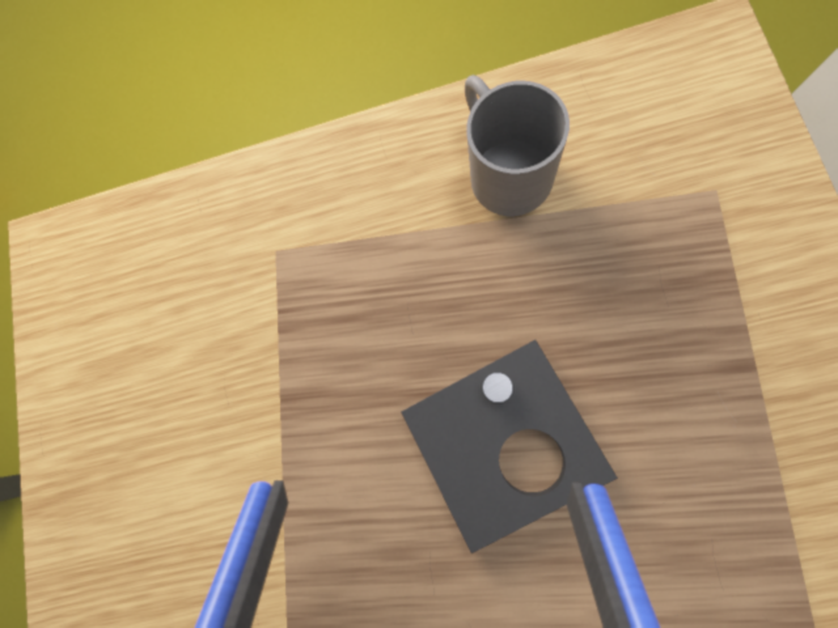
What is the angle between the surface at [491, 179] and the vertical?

about 0 deg

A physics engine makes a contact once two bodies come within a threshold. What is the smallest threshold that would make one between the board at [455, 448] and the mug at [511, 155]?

about 0.113m

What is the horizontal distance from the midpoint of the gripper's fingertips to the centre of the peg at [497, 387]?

about 0.038m

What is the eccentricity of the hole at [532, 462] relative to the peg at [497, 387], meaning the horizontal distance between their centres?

about 0.062m

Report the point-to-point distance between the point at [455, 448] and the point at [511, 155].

about 0.261m

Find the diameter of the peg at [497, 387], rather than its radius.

about 0.022m

